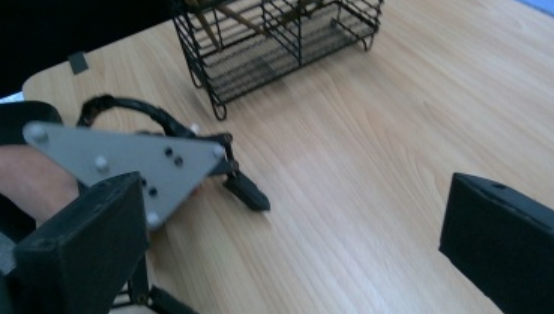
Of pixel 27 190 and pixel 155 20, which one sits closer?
pixel 27 190

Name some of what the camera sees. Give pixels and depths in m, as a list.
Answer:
- basket [277,38]: 0.411 m

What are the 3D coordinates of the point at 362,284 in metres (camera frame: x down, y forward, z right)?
(0.094, 0.239, 0.063)

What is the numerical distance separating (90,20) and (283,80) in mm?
995

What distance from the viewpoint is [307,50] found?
0.401 metres

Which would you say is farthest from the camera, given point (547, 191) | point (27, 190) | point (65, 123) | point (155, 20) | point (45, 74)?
point (155, 20)

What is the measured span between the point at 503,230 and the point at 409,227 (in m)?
0.199

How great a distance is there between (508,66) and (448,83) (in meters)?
0.069

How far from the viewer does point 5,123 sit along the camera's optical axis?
334mm

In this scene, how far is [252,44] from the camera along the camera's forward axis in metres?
0.419

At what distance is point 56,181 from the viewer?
0.754ft

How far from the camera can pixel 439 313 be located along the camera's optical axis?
0.224 meters

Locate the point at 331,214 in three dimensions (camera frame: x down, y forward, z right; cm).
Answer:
(4.8, 27.5, 4.5)

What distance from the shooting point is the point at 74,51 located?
1.113m

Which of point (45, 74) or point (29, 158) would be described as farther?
point (45, 74)

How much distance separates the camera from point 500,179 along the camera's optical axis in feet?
0.917

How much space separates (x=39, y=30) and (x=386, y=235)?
121.5 cm

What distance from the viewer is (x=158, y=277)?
0.255 m
